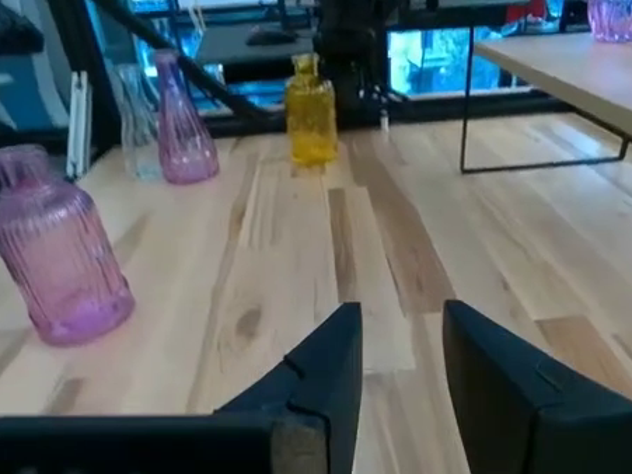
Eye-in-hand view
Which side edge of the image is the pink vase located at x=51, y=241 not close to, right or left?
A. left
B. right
B. right

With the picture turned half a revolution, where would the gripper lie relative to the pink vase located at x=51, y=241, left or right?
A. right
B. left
B. left

